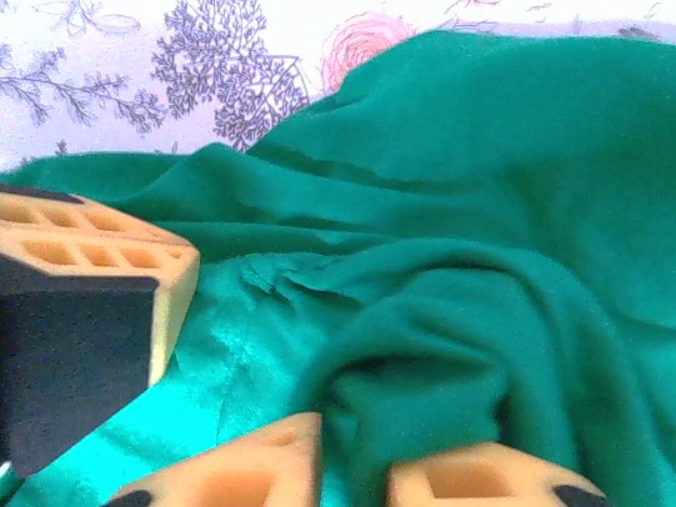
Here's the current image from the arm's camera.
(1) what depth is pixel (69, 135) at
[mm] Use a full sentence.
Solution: The image puts pixel (69, 135) at a depth of 215 millimetres.
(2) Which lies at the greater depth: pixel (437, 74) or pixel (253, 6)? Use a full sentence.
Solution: Checking pixel (437, 74) against pixel (253, 6), the farther from the camera turns out to be pixel (253, 6).
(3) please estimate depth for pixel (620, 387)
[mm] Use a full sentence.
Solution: Pixel (620, 387) has a depth from the camera of 116 millimetres.
